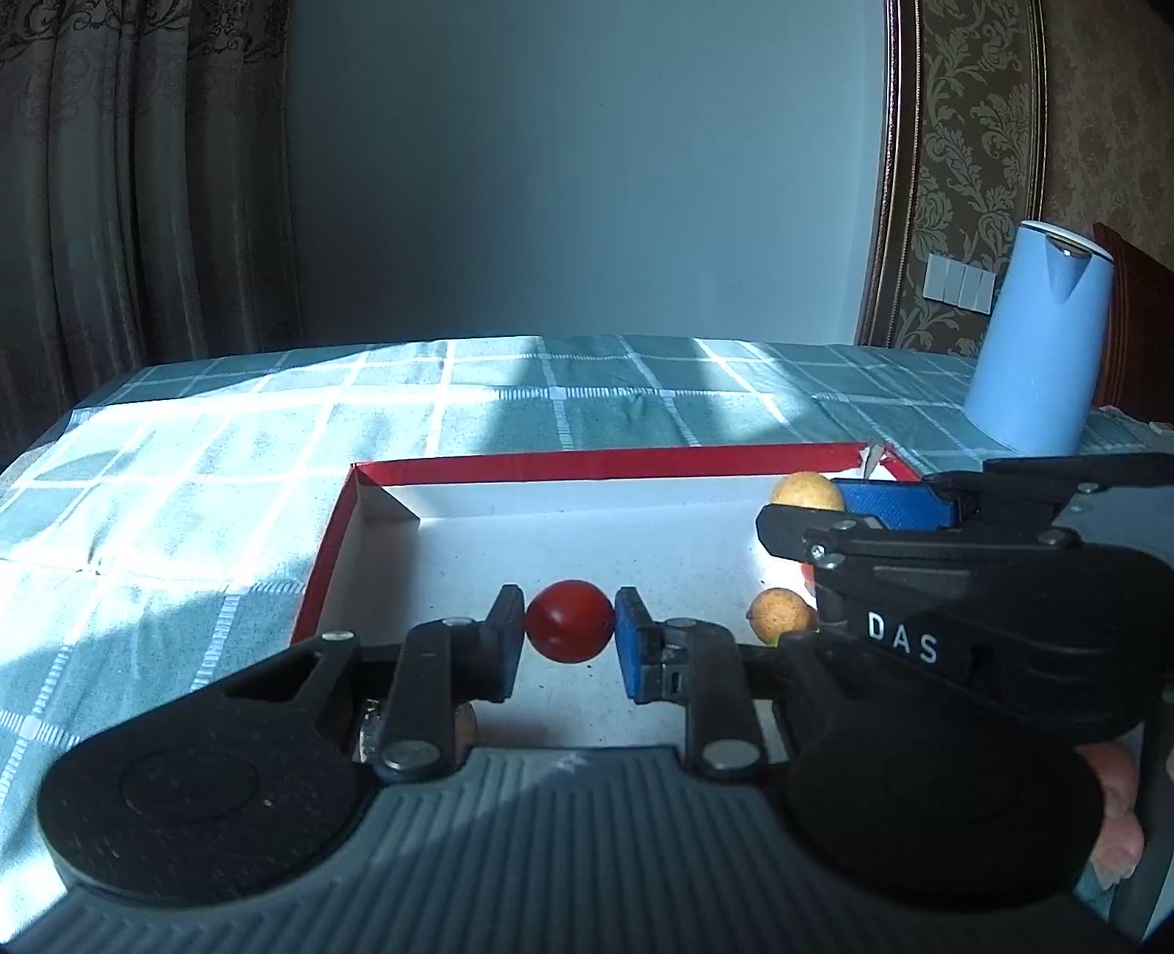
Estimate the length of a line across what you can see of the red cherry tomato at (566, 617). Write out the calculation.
Actual size ≈ 2.2 cm
Edge pixels: (541, 592), (599, 651)
Size in the image = √((599 − 541)² + (651 − 592)²) = 83 px
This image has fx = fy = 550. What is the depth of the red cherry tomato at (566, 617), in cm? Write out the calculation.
Depth = focal length × actual size ÷ size in the image = 550 × 2.2 ÷ 83 = 14.6 cm
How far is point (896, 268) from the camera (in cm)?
84.5
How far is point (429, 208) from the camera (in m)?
1.006
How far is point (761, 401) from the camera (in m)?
0.446
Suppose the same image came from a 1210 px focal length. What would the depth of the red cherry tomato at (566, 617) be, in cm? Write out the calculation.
Depth = focal length × actual size ÷ size in the image = 1210 × 2.2 ÷ 83 = 32.1 cm
